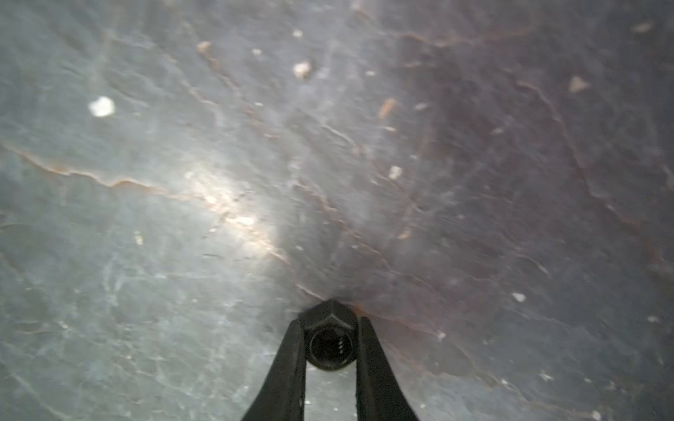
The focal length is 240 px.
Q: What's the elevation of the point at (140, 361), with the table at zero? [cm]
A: 0.0
